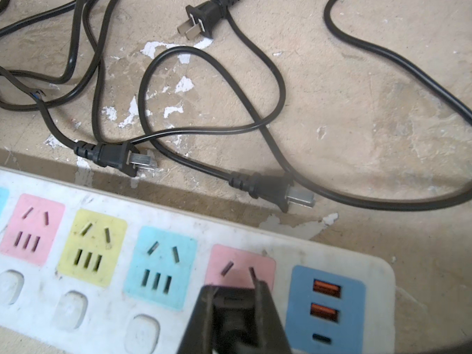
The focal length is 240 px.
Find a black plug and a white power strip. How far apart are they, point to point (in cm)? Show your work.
Black plug: pixel (122, 157), depth ≈ 14.9 cm
White power strip: pixel (85, 267), depth ≈ 12.3 cm
Offset across the image ≈ 5.5 cm
Depth offset = 14.9 - 12.3 = 2.6 cm
Straight-line distance = √(offset across the image² + depth offset²) = √(5.5² + 2.6²) = 6.1 cm
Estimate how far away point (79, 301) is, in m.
0.118
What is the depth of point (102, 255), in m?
0.124
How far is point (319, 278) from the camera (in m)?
0.108
